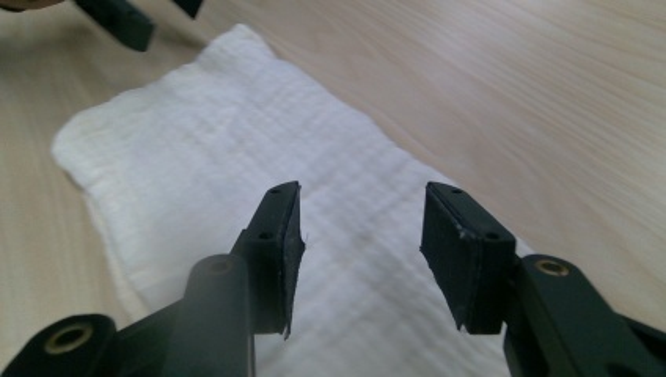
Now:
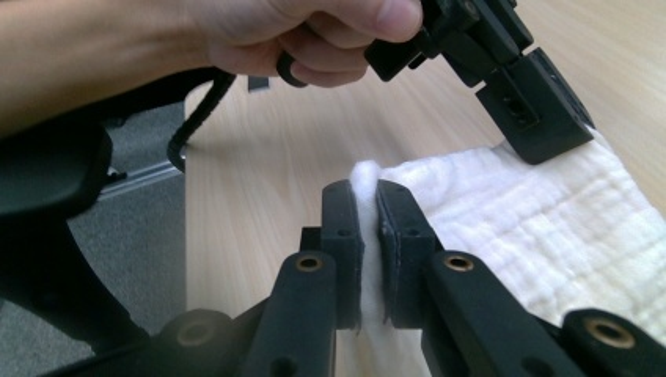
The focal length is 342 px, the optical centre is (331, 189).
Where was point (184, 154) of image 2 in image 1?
out of view
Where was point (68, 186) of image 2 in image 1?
out of view
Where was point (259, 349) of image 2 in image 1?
on the gripper
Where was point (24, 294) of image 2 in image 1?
out of view
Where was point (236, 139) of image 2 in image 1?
out of view
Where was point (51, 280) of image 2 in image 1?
out of view
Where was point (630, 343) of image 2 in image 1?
on the gripper
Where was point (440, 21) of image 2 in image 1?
out of view
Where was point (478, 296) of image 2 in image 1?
on the gripper
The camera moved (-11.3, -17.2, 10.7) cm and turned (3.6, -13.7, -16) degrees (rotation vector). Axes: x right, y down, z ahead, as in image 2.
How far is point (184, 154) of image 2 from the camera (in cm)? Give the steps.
In image 1: out of view, so can't triangulate
Depth by eye ≈ 27.7 cm
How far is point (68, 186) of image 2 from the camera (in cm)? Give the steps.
In image 1: out of view, so can't triangulate
Depth by eye ≈ 20.8 cm
